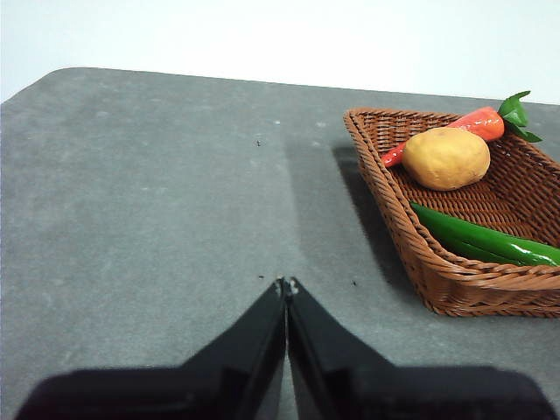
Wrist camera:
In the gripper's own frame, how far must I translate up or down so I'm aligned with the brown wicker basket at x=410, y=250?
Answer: 1.9 inches down
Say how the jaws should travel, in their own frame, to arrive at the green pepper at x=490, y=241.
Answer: 6.2 inches right, 2.3 inches down, 6.5 inches forward
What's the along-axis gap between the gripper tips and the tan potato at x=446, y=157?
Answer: 10.6 inches
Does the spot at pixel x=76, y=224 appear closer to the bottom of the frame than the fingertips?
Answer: no
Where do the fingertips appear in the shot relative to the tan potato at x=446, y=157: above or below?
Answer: below
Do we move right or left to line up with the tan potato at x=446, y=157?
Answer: right
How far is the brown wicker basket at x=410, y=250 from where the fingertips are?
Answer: 6.2 inches
